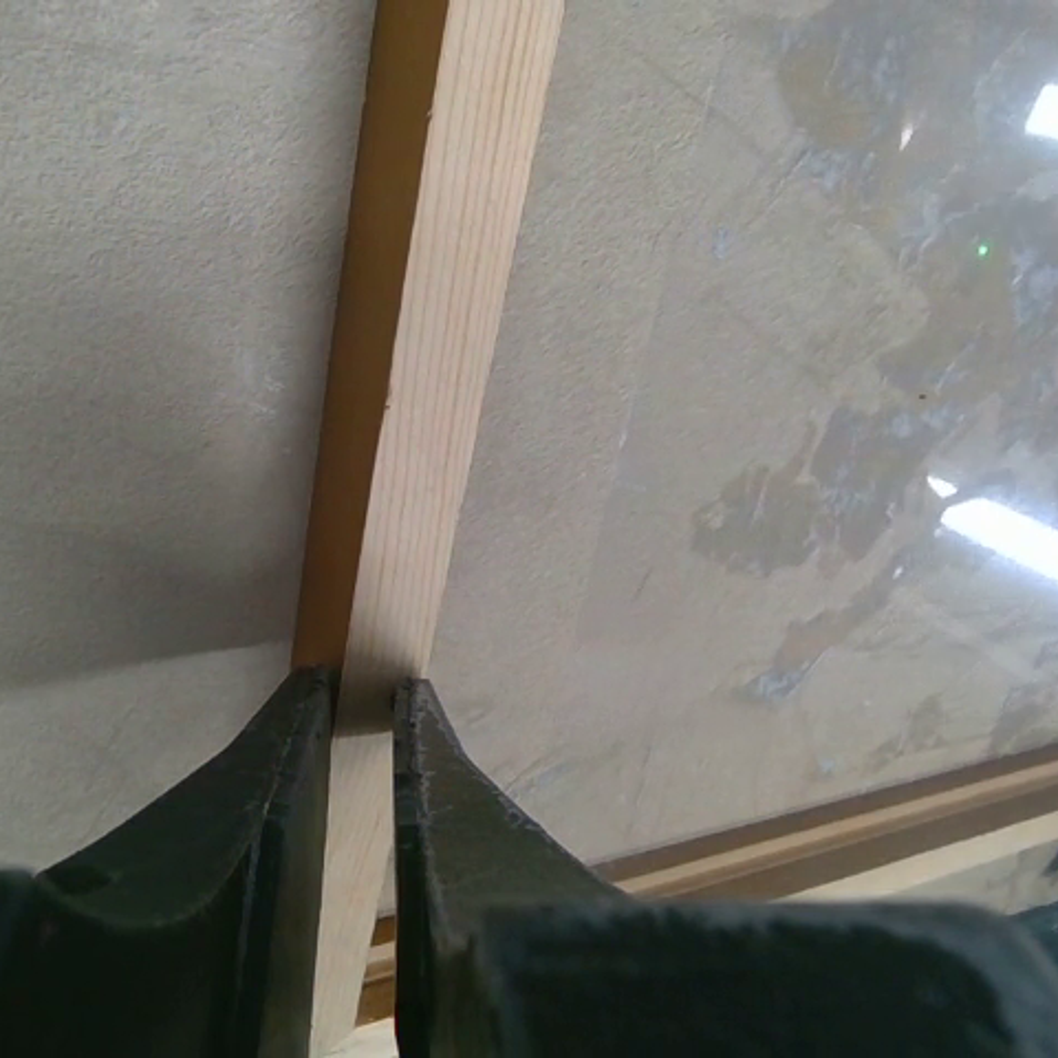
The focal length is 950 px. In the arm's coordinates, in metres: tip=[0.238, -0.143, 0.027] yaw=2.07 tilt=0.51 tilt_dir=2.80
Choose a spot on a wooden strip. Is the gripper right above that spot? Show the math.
Wooden strip: at (459, 65)
Going straight down, the gripper lands at: (326, 633)
Gap right in the picture: about 0.016 m
Gap up in the picture: about 0.087 m
Picture right, in the arm's axes = (cos(yaw), sin(yaw)) = (cos(2.07), sin(2.07)) = (-0.479, 0.878)
Picture up, in the arm's axes = (-sin(yaw), cos(yaw)) = (-0.878, -0.479)
Move = gap right * picture right + gap up * picture up = 0.016 * (-0.479, 0.878) + 0.087 * (-0.878, -0.479) = (-0.084, -0.028) m
Target = tip + move = (0.238, -0.143) + (-0.084, -0.028) = (0.154, -0.171) m
Distance to move = sqrt((-0.084)^2 + (-0.028)^2) = 0.089 m
Lined up (within 0.02 m)? 0.089 >= 0.02, so no
